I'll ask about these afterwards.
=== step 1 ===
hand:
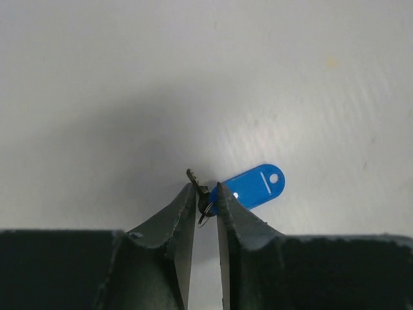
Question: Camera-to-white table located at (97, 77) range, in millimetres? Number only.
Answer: 148

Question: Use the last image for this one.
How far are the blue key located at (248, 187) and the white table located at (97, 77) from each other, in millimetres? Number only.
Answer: 111

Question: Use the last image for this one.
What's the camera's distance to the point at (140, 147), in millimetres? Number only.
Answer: 151

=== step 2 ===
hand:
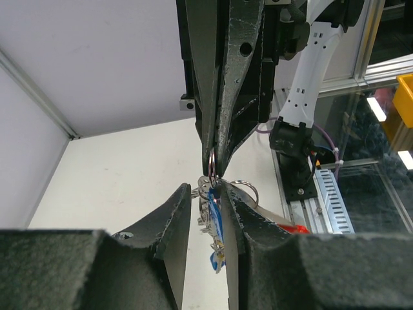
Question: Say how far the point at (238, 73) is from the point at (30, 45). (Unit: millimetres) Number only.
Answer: 799

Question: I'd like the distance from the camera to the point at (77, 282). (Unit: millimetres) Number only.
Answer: 31

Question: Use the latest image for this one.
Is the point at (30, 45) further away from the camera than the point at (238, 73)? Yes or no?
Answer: yes

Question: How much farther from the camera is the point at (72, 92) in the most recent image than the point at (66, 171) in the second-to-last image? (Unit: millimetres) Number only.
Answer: 678

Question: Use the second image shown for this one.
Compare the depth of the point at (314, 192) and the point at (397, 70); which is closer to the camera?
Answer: point at (314, 192)

